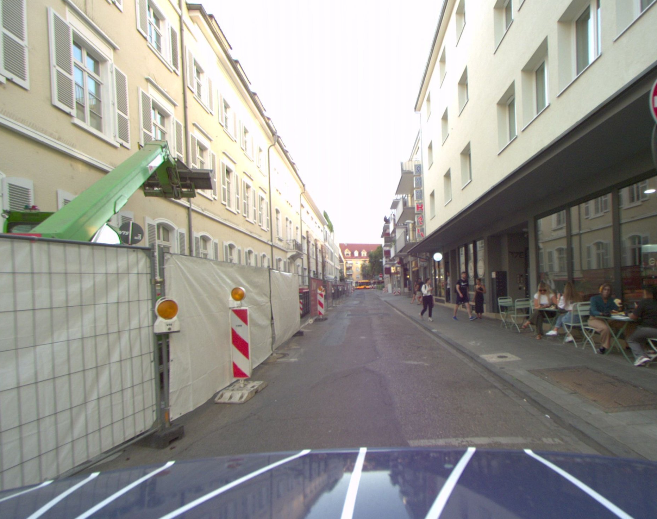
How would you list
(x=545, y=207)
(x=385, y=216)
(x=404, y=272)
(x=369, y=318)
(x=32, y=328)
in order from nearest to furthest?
(x=32, y=328)
(x=545, y=207)
(x=369, y=318)
(x=404, y=272)
(x=385, y=216)

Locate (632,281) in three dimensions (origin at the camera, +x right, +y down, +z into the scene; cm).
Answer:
(1363, 93, 1288)

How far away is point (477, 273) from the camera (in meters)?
12.8

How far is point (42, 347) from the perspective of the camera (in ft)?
8.55

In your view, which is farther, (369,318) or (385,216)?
(385,216)

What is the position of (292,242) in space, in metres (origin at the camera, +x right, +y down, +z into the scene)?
(-3.38, -1.64, 32.91)

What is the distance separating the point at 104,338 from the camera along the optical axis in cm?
300

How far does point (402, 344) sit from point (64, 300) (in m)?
7.24

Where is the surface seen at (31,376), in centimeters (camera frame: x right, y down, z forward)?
(-213, 86, 252)

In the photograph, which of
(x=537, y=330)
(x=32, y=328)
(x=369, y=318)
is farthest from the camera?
(x=369, y=318)

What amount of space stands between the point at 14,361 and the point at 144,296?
104 centimetres

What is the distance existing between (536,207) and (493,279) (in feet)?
12.6

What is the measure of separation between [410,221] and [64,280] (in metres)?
28.4

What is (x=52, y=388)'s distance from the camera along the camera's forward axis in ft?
8.53

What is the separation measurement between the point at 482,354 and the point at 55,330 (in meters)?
6.75

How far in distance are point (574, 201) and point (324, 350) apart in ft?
22.5

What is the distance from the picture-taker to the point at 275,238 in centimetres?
2628

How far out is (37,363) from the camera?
257cm

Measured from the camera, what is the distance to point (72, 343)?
2.77 metres

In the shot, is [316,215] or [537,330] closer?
[537,330]

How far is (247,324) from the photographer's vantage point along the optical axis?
5.09 meters

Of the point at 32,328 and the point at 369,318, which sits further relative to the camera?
the point at 369,318

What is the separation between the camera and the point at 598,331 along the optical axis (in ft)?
16.6
